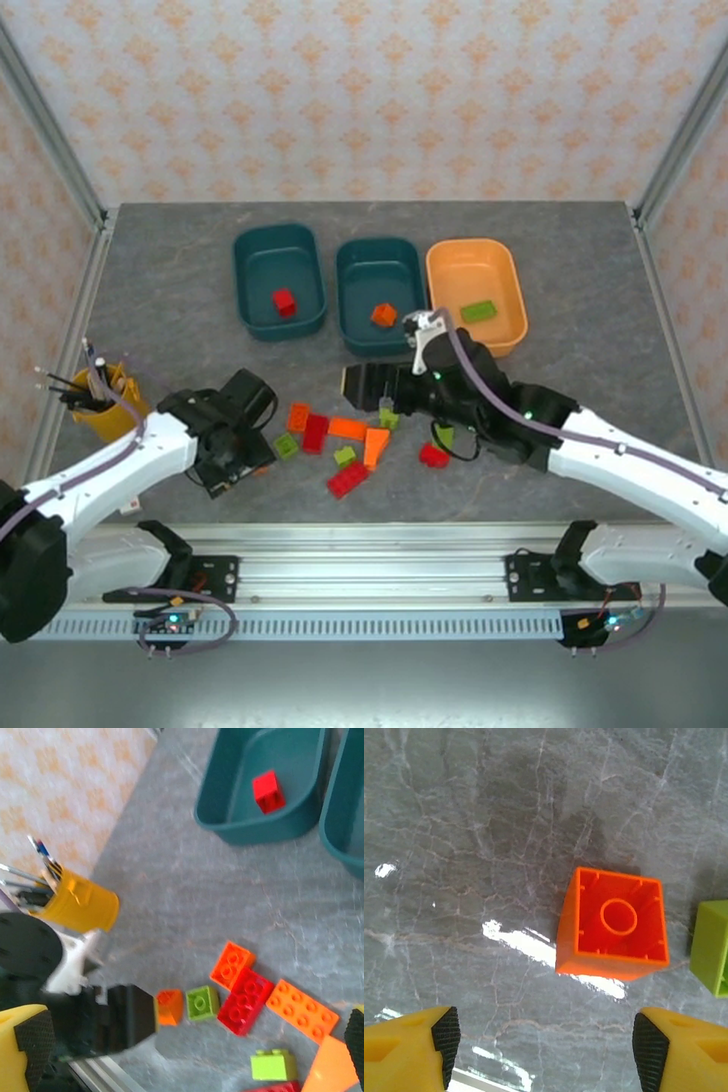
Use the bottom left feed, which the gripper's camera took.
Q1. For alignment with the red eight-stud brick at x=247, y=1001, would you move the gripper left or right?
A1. right

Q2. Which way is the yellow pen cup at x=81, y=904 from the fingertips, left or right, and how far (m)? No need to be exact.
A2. left: 0.18

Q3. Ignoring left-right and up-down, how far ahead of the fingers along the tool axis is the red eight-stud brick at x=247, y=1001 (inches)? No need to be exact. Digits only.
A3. 7

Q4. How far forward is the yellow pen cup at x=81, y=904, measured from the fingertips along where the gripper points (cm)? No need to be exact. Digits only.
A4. 35

